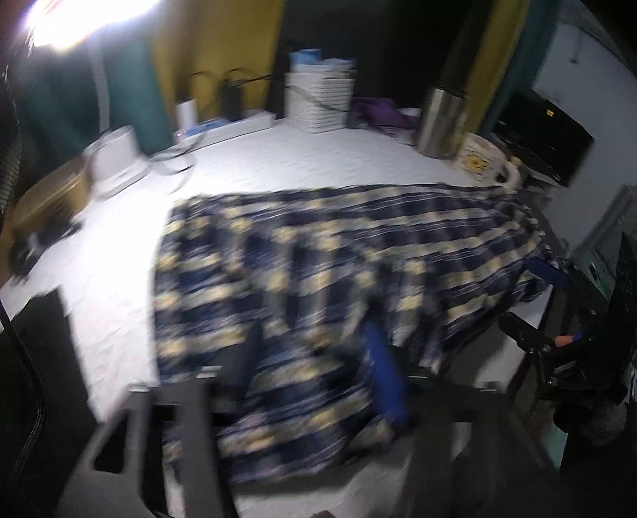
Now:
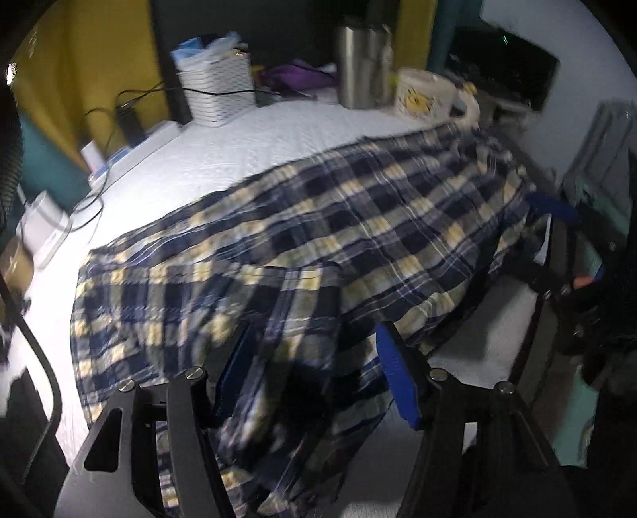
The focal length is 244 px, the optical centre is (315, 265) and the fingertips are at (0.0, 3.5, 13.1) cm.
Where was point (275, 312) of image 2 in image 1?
[396, 281]
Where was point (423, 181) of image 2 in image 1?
[477, 225]
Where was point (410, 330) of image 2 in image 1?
[473, 309]
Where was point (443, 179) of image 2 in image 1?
[490, 227]
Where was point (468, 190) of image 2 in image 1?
[505, 237]
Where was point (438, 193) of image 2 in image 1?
[486, 235]
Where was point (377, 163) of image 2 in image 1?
[449, 204]
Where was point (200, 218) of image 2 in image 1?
[321, 204]
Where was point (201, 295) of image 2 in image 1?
[334, 258]
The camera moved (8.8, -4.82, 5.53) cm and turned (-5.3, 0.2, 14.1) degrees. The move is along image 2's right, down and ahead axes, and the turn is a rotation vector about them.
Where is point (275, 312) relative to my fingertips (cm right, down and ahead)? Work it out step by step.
Same point in image 1: (396, 281)
Lens distortion: small
Corrected for the turn = (396, 281) rotated by (5.3, -0.2, -14.1) degrees = (394, 239)
Shift in x = 394 - 275 = 119 px
Pixels from centre = 394 - 315 = 79 px
Depth = (focal length * move right - pixels from centre * move ahead) / shift = (244 * 8.8 - 79 * 5.53) / 119 = (2147.2 - 436.87) / 119 = 1710.33 / 119 = 14.4 cm
Right of the camera: about -2.5 cm
Down from the camera: about 2.9 cm
Offset = (right, down, depth) - fingertips = (-2.5, 2.9, 14.4) - (0.0, 3.5, 13.1) = (-2.5, -0.6, 1.3) cm
Is that point where the fingertips would close? maybe
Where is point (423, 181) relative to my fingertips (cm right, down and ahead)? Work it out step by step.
Same point in image 1: (477, 225)
Lens distortion: too large to triangulate
Depth by eye: about 20.4 cm
Right of the camera: about 10.1 cm
Down from the camera: about -7.9 cm
Offset = (right, down, depth) - fingertips = (10.1, -7.9, 20.4) - (0.0, 3.5, 13.1) = (10.1, -11.4, 7.3) cm
Is that point where the fingertips would close? no
